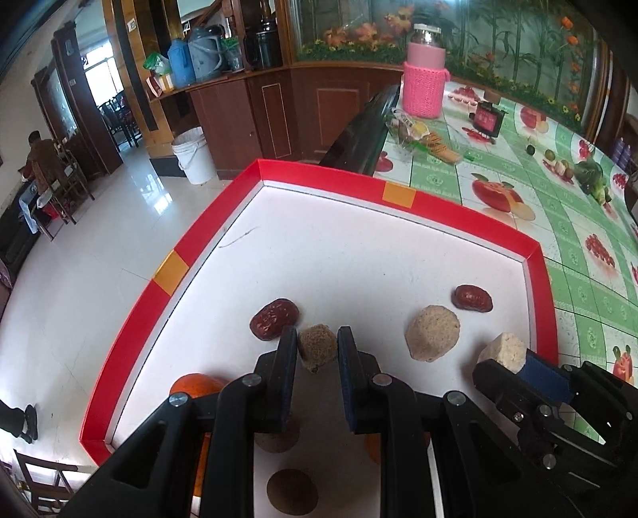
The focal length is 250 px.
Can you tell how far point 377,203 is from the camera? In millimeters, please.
188 millimeters
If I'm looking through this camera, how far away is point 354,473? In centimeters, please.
9.1 centimeters
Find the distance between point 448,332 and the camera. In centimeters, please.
11.1 centimeters
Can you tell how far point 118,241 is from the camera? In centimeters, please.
135.0 centimeters
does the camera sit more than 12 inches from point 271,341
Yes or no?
No
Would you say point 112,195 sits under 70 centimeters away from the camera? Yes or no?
No
